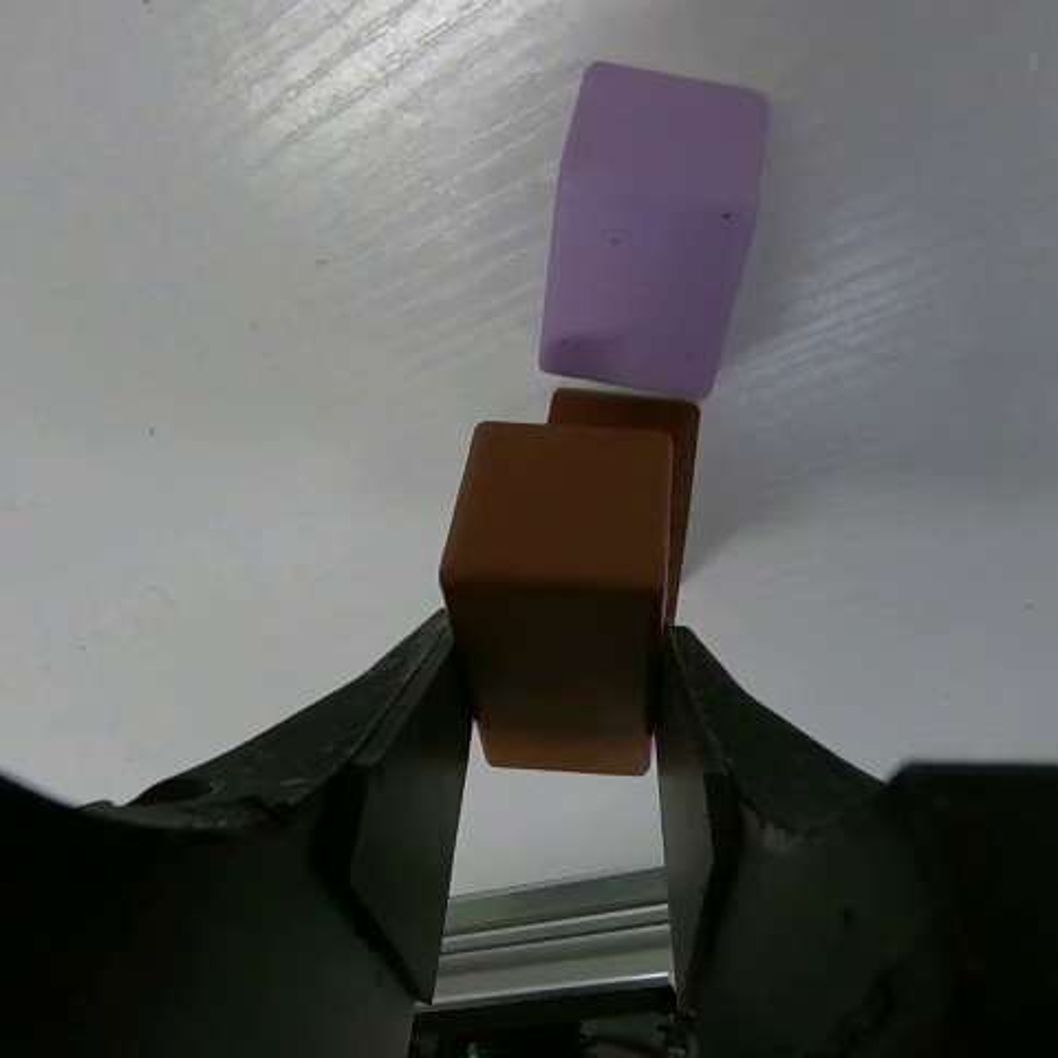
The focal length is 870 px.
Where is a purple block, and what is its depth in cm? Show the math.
Pixel: (664, 155)
Opposite edges: (623, 384), (678, 78)
Apparent span = sqrt((678 - 623)^2 + (384 - 78)^2) = 311 px
Actual span ≈ 4.8 cm
Depth = focal length * actual span / apparent span = 870 * 4.8 / 311 = 13.4 cm
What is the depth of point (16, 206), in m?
0.16
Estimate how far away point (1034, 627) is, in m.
0.20
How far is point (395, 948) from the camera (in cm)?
9.2
